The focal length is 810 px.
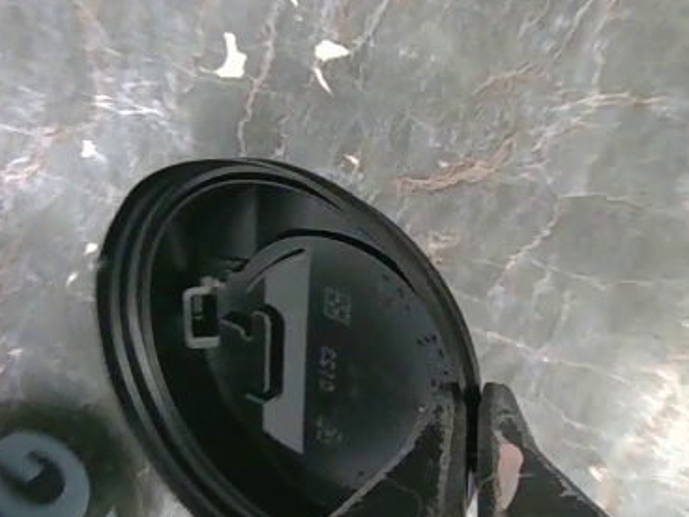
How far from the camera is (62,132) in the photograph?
22.7cm

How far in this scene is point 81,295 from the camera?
0.24m

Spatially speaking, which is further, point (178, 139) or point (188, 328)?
point (178, 139)

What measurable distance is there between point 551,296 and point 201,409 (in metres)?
0.09

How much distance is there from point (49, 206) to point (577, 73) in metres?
0.14

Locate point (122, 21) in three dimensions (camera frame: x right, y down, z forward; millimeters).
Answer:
(-54, -59, 216)

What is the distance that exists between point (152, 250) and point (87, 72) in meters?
0.07

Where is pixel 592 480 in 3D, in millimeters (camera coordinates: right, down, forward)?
(67, 60, 208)

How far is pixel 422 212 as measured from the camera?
0.21 meters

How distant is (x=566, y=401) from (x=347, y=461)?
0.07m

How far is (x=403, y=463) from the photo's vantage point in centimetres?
10.3

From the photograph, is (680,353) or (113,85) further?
(113,85)

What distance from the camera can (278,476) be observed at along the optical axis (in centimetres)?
18.0

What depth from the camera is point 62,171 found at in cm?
23.0

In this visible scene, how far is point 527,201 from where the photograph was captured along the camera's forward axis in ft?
0.65

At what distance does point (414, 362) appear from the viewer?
0.511 ft

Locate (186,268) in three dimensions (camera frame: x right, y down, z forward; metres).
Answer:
(-0.031, 0.002, 0.174)

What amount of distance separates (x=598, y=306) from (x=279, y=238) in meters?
0.09

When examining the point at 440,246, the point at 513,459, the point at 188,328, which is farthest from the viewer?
the point at 440,246

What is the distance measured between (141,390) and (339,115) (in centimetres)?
8.0

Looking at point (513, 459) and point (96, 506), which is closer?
point (513, 459)

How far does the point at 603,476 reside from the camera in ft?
0.68

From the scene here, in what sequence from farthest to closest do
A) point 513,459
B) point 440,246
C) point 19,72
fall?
point 19,72 > point 440,246 > point 513,459
